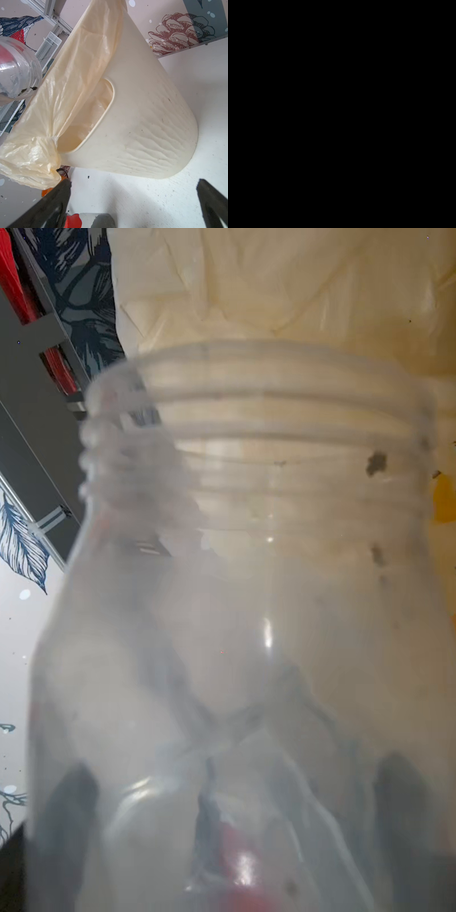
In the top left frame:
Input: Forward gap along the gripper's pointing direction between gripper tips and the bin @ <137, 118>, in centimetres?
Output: 7.6 centimetres
